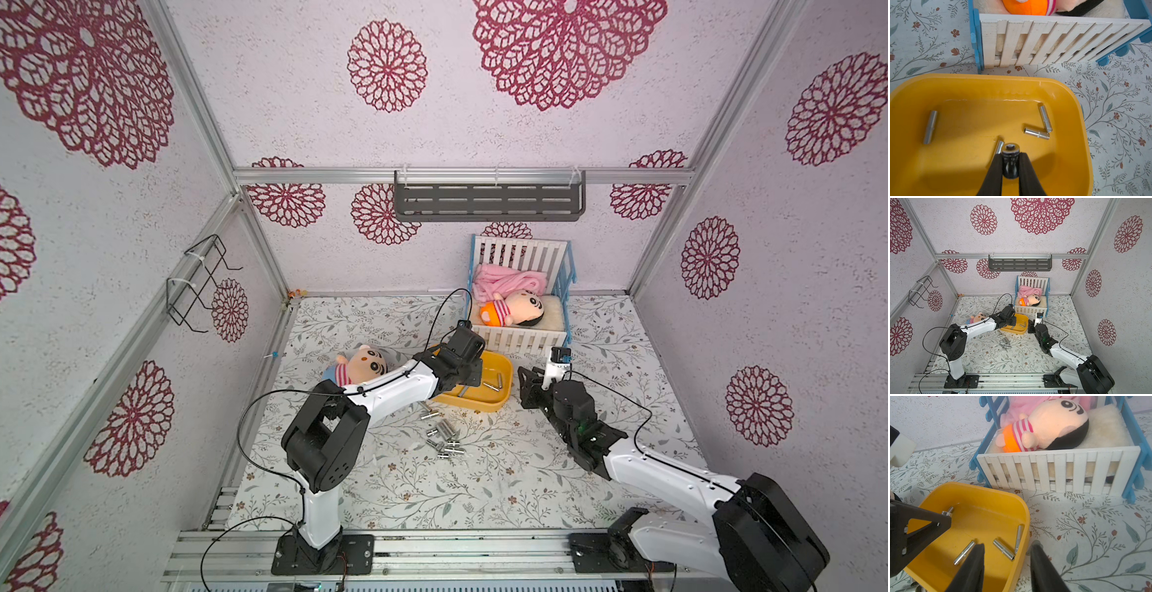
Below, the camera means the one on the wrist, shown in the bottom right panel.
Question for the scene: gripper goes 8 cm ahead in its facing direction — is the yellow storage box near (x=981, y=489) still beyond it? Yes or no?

Yes.

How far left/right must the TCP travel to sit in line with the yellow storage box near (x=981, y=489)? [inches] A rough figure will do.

It comes to 2 in to the left.

